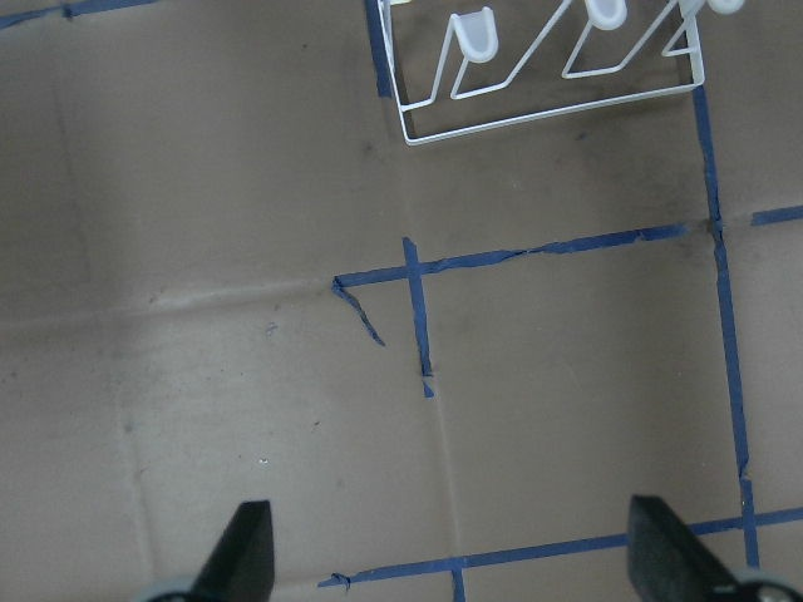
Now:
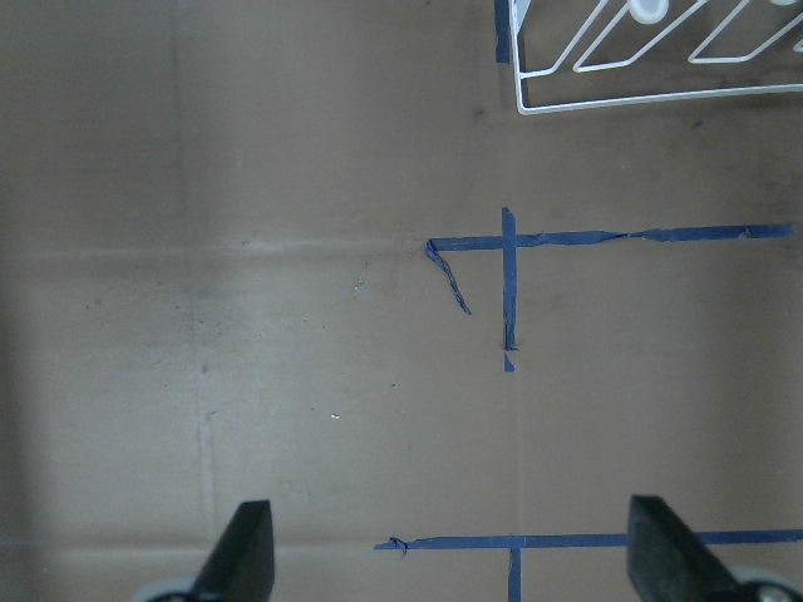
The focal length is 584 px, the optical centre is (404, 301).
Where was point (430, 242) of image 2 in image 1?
[336, 279]
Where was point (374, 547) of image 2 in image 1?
[317, 585]
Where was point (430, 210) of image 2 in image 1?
[332, 247]
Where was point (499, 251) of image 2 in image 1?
[405, 281]
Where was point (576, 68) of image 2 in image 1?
[454, 95]
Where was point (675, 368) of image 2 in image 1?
[589, 375]
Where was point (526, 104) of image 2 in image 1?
[411, 136]
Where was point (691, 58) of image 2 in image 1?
[565, 73]
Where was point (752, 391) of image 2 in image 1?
[666, 389]
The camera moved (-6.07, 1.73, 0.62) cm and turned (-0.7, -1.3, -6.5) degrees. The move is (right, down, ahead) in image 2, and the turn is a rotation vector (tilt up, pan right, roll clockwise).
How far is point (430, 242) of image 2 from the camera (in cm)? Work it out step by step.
In image 1: (336, 279)
Lens distortion: small
With the camera's turn undone = (336, 279) rotated by (0.7, 1.3, 6.5) degrees = (353, 265)
Parallax in x = 353 − 430 = -77 px
Pixels from centre = 353 − 404 = -51 px
Depth = (focal length × move right − pixels from centre × move ahead) / parallax = (584 × (-6.07) − (-51) × 0.62) / (-77) = (-3544.88 − (-31.62)) / (-77) = -3513.26 / (-77) = 45.6 cm
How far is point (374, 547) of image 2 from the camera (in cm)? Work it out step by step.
In image 1: (317, 585)
Lens distortion: small
With the camera's turn undone = (317, 585) rotated by (0.7, 1.3, 6.5) degrees = (300, 564)
Parallax in x = 300 − 374 = -74 px
Pixels from centre = 300 − 404 = -104 px
Depth = (focal length × move right − pixels from centre × move ahead) / parallax = (584 × (-6.07) − (-104) × 0.62) / (-74) = (-3544.88 − (-64.48)) / (-74) = -3480.4 / (-74) = 47.0 cm
